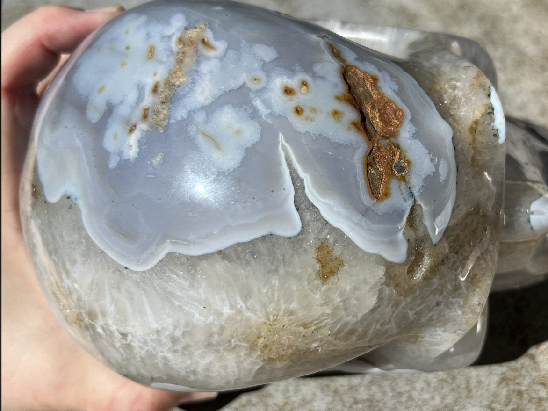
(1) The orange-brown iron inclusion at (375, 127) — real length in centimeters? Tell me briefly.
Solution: About 4.5 cm, I think.
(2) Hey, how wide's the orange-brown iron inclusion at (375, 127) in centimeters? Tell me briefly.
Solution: Roughly 1.2 cm.
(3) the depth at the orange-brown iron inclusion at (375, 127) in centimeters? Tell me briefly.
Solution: About 23.1 cm.
